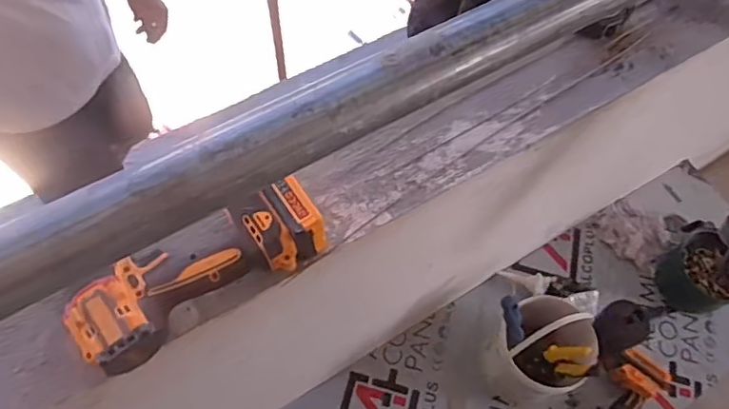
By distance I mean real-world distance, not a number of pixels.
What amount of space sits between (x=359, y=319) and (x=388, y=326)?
0.06 meters

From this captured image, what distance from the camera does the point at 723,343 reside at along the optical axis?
1513 millimetres

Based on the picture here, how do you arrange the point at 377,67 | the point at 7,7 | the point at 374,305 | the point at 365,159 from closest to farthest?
the point at 377,67
the point at 365,159
the point at 7,7
the point at 374,305

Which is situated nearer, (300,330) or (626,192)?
(300,330)

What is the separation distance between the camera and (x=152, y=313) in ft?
1.67

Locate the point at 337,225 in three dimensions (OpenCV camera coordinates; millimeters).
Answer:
(-29, 23, 602)

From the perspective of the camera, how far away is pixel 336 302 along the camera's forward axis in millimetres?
1142

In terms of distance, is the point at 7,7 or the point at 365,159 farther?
the point at 7,7

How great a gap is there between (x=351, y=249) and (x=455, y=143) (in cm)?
49.0

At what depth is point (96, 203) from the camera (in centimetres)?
32.3

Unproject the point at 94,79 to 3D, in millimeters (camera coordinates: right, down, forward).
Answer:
(-476, -221, 1005)

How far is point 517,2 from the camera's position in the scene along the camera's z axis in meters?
0.40

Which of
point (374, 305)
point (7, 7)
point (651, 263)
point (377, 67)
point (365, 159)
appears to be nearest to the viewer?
point (377, 67)

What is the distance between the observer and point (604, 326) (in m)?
1.03

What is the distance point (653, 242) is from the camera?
4.355 feet

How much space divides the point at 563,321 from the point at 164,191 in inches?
35.04

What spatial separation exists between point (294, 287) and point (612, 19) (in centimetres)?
73.4

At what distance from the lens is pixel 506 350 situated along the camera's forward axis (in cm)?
103.3

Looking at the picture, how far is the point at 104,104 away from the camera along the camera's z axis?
1185 mm

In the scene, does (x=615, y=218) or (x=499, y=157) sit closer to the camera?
(x=499, y=157)

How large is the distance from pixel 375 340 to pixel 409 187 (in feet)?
2.04

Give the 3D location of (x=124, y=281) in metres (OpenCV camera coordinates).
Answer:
(-0.218, 0.070, 0.518)

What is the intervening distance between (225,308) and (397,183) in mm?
226
